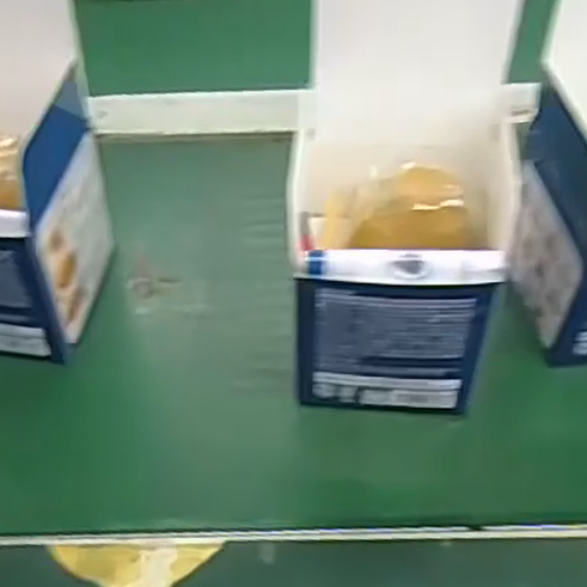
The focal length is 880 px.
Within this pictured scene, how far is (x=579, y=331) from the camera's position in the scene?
0.41m

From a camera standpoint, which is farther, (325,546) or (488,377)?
(488,377)

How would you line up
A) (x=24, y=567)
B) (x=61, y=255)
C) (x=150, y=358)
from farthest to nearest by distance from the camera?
(x=150, y=358) > (x=61, y=255) > (x=24, y=567)

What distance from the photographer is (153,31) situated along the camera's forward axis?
0.64 m

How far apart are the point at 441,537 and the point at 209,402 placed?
0.16 meters

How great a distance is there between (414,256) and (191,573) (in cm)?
15.8

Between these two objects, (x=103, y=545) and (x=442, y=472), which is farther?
(x=442, y=472)

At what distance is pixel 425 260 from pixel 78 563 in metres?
0.19

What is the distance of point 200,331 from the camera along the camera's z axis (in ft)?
1.53

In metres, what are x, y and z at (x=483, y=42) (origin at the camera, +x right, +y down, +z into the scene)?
(0.075, -0.100, 0.350)

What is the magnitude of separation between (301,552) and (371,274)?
0.12m

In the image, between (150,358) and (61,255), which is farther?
(150,358)

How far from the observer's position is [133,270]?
47.0 cm

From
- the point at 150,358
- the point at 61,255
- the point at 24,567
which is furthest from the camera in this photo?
the point at 150,358

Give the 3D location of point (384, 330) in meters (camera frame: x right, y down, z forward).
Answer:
(0.037, 0.015, 0.366)

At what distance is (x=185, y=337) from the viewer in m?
0.47

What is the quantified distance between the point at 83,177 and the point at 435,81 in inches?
6.71

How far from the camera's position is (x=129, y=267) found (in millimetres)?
470

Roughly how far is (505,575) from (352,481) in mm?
74

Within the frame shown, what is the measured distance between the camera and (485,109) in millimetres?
366

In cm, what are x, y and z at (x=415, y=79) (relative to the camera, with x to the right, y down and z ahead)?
(5.0, -8.8, 36.1)

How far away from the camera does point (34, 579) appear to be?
358mm

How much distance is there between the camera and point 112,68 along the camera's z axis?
0.62 meters
